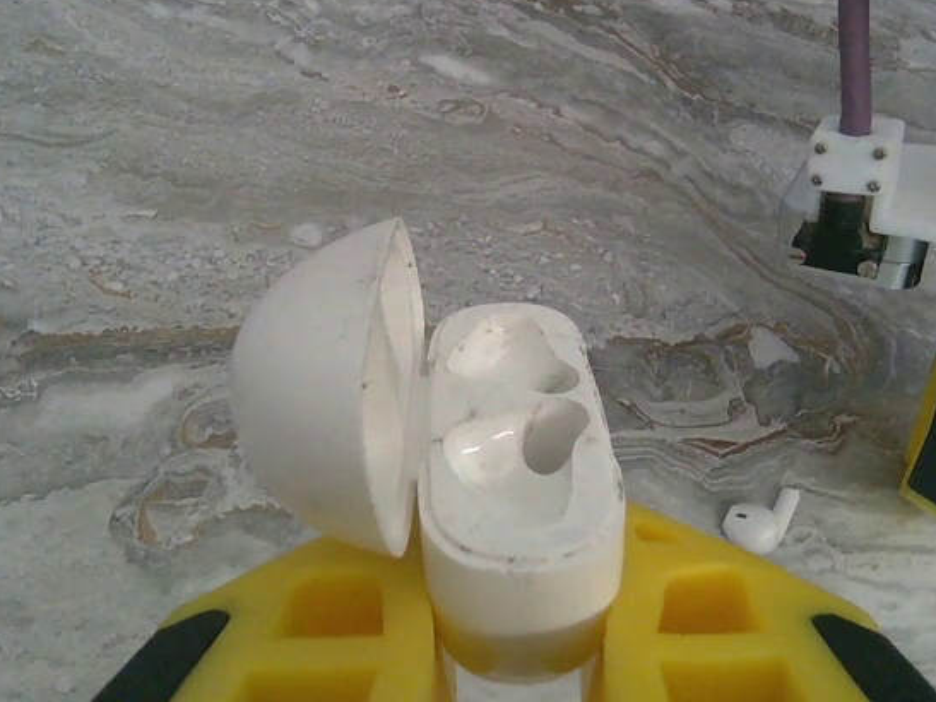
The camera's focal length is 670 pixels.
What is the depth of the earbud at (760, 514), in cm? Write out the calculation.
True size ≈ 1.6 cm
Opposite edges: (740, 504), (785, 527)
Size in pixels = √((785 - 740)² + (527 - 504)²) = 51 px
Distance = focal length · true size / size in pixels = 670 · 1.6 / 51 = 21.0 cm
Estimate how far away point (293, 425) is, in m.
0.058
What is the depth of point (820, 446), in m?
0.243
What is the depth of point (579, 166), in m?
0.289
